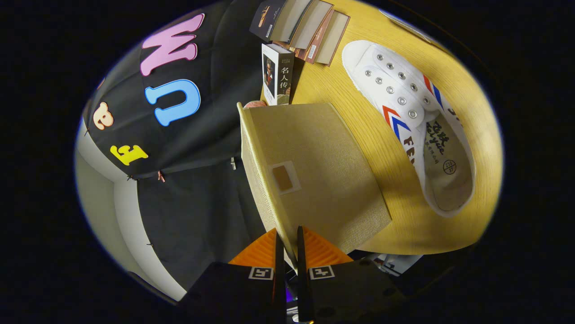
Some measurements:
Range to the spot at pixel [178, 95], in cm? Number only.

51.0

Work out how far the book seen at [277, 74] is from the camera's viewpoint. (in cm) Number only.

29.0

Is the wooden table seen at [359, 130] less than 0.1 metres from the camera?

no

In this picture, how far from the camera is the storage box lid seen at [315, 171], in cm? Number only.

17.2

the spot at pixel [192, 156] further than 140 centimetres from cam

no

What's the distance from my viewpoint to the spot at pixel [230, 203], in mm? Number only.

1030

